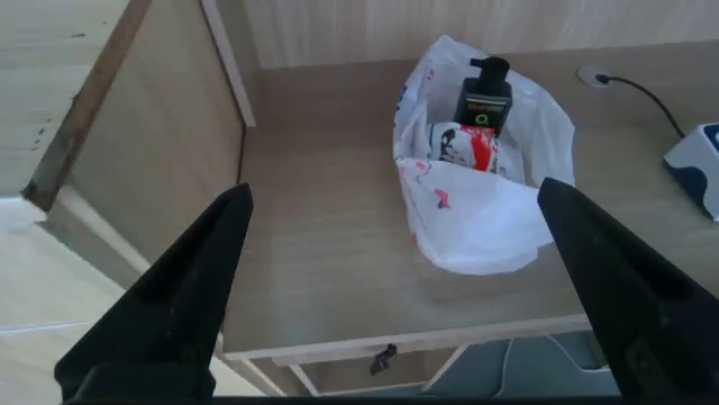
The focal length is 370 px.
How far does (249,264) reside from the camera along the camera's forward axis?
0.42 meters

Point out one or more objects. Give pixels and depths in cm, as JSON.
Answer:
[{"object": "black pump bottle", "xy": [485, 96], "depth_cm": 43.6}, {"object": "flat white packet", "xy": [461, 144], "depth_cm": 40.1}, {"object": "shopping bag", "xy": [472, 231], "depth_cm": 33.5}]

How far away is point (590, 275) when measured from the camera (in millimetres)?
102

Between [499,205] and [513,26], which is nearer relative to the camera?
[499,205]

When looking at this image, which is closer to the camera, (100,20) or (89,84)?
(89,84)

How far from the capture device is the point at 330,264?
422mm

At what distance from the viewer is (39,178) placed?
16.9cm

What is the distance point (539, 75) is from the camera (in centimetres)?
60.8

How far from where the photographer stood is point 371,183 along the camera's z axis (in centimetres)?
48.7

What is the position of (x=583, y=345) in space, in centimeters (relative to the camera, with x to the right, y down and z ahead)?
(63.1, 38.3, 101.9)

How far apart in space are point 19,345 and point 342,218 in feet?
1.06

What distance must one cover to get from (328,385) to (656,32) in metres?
0.95

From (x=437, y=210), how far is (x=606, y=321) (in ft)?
0.92

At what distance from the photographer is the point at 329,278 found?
1.355 feet

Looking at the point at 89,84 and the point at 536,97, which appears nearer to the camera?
the point at 89,84

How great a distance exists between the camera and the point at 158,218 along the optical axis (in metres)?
0.28

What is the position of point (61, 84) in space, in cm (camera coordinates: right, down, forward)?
(-16.0, -6.7, 19.8)

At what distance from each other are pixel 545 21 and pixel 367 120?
0.34 meters
